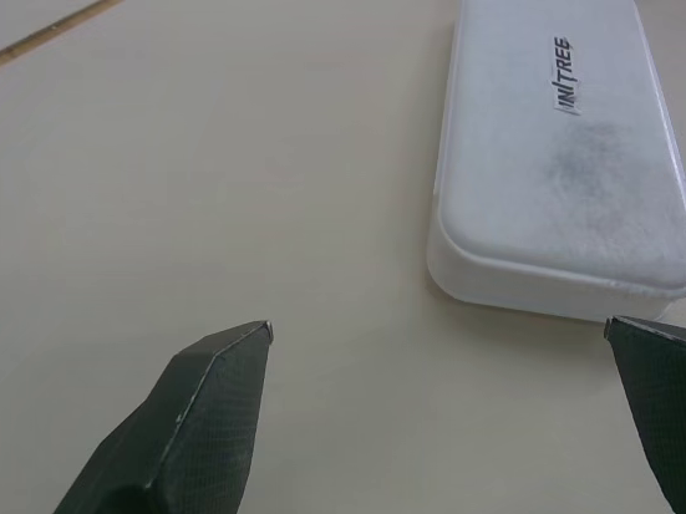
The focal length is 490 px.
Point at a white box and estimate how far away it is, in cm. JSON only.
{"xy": [563, 217], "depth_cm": 14.4}
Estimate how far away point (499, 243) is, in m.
0.138
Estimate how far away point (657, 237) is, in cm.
14.2
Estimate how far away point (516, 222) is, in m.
0.142
